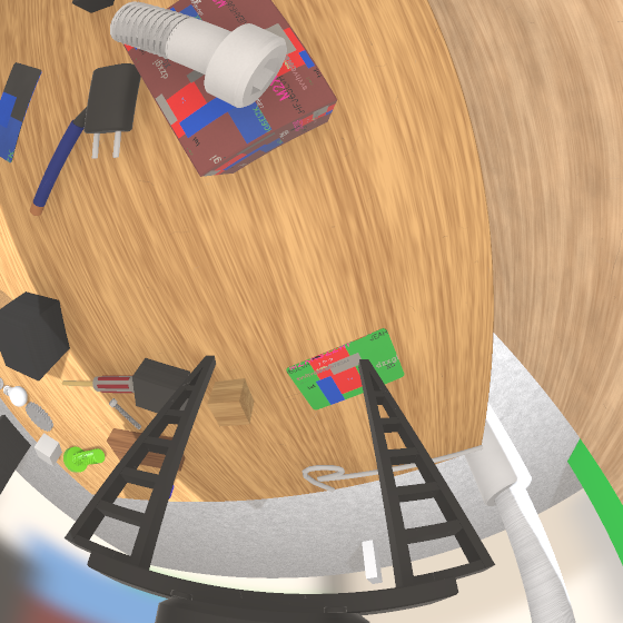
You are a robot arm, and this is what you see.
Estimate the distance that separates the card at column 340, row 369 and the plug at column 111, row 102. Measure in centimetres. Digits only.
25
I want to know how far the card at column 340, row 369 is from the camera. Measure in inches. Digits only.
9
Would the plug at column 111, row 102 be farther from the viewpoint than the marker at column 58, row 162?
no
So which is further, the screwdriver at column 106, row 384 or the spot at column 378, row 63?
screwdriver at column 106, row 384
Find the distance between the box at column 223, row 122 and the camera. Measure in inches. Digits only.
4
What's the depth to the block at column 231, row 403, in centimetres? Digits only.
22
